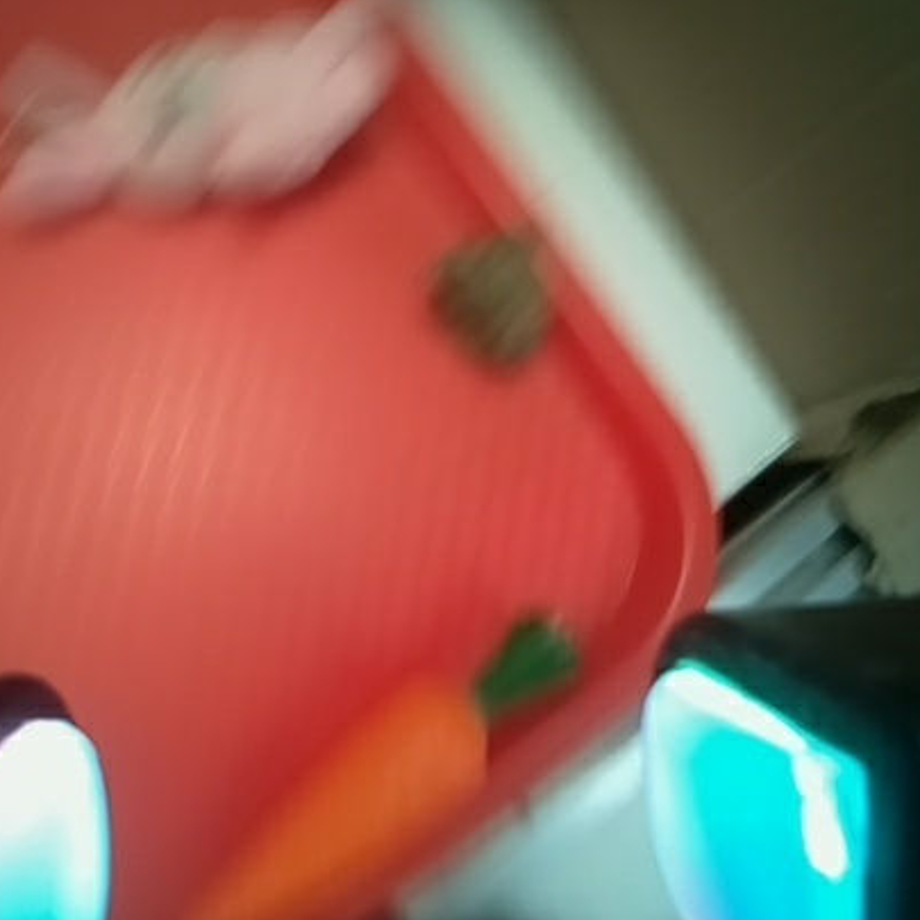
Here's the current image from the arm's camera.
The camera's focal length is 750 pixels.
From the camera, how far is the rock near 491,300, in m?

0.219 meters

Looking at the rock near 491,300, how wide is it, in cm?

3.3 centimeters

